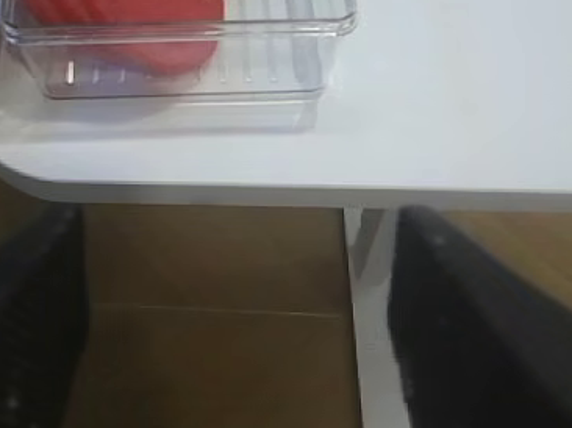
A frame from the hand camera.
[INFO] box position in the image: (278,60)
